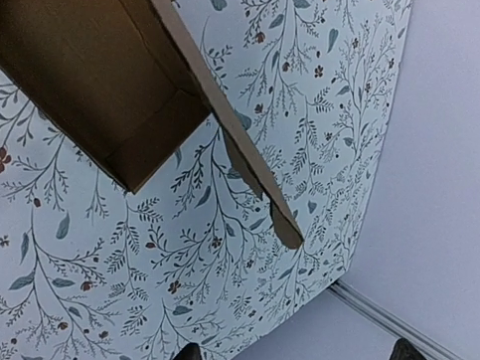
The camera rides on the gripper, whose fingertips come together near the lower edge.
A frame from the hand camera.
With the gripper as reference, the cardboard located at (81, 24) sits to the left.
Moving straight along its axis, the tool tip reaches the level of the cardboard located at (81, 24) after 16 cm.
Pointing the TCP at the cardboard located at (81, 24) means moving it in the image up.
